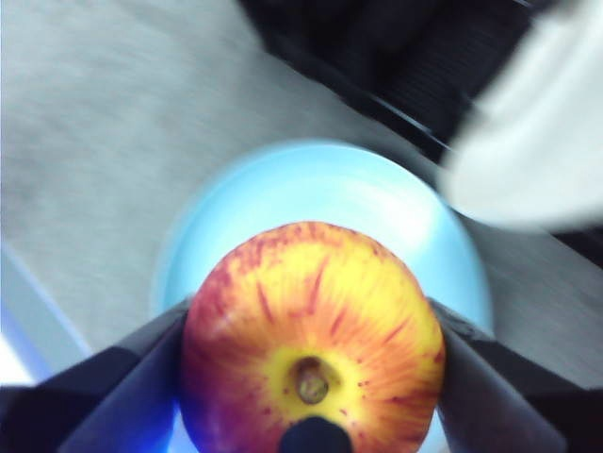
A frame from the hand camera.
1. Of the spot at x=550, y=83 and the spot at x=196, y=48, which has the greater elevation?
spot at x=550, y=83
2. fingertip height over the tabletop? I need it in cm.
14.1
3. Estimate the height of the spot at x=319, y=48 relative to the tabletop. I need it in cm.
2.8
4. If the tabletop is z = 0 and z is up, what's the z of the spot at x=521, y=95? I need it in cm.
8.6
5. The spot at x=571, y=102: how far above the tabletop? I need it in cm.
10.7
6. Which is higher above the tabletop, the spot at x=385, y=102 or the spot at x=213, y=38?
spot at x=385, y=102
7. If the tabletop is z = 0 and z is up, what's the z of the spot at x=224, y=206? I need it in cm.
2.1
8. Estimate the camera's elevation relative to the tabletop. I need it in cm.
27.3
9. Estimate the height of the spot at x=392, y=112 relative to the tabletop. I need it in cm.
1.7
